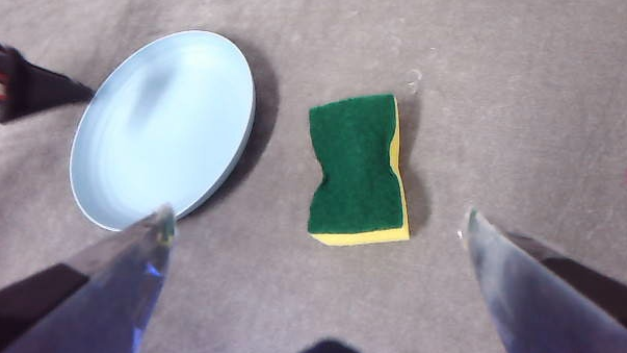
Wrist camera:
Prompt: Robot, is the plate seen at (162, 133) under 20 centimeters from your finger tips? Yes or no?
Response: no

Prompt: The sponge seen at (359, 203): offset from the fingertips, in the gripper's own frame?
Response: 2.5 centimeters right, 8.6 centimeters down and 15.8 centimeters forward

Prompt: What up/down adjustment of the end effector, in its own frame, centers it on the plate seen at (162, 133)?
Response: 9.4 centimeters down

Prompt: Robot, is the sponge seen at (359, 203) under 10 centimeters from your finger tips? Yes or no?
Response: no

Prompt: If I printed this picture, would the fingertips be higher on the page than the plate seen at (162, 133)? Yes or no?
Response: no

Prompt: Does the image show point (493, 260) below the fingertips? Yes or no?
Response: yes

